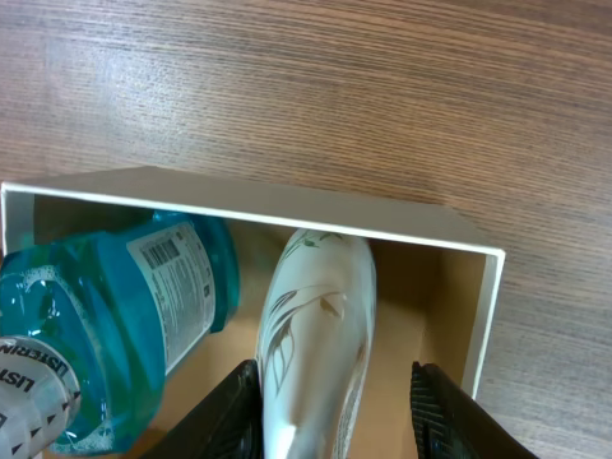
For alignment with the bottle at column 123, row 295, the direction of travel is left.
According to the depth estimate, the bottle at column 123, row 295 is 0.141 m from the camera.
